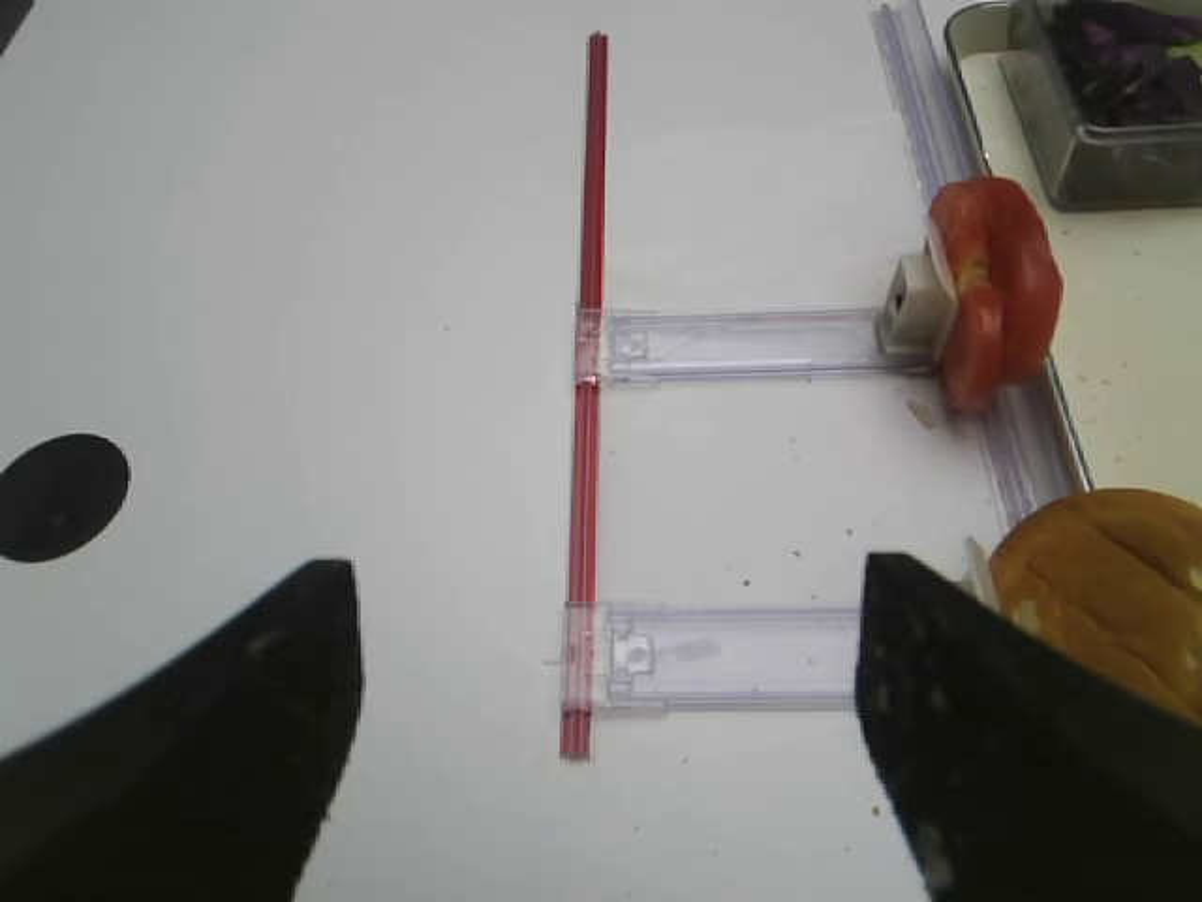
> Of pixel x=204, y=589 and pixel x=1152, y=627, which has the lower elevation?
pixel x=204, y=589
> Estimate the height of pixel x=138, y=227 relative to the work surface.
0 centimeters
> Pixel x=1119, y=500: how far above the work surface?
5 centimeters
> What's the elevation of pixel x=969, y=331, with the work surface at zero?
5 centimeters
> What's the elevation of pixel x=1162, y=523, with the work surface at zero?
6 centimeters
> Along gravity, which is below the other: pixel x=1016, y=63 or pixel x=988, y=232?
pixel x=1016, y=63
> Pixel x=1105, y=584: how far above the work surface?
5 centimeters
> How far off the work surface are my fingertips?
21 centimeters
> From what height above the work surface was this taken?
33 centimeters
